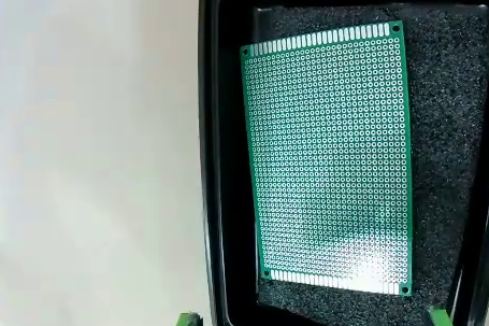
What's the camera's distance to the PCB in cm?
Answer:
17.2 cm
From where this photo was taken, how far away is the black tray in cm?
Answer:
17.9 cm
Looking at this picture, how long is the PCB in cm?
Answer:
12.1 cm
